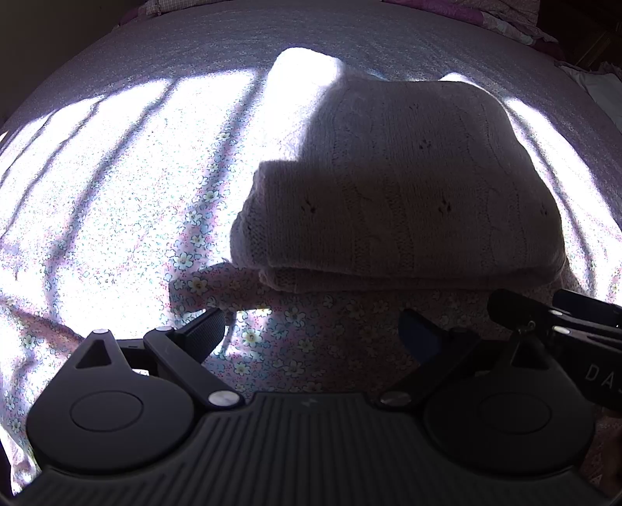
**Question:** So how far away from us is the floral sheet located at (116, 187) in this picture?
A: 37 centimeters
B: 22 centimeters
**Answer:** B

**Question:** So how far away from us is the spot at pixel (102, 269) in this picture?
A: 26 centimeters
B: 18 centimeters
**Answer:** B

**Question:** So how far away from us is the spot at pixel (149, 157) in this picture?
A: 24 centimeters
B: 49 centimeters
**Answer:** A

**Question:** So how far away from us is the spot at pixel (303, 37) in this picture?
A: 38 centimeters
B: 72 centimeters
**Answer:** A

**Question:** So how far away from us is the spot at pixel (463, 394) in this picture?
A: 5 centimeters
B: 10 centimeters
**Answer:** A

